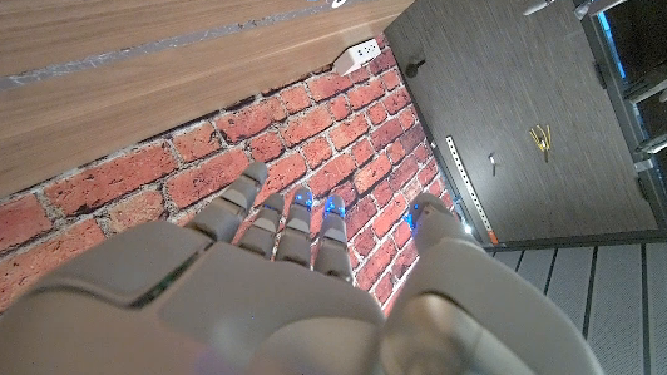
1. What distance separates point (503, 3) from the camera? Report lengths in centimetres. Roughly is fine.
162 cm.
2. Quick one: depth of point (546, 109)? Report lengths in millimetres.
1692 mm.
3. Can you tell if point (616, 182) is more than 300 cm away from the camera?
Nope.
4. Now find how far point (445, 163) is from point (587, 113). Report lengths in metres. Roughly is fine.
0.82 m.
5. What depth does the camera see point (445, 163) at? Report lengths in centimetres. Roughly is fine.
219 cm.
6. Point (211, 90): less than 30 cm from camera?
Nope.
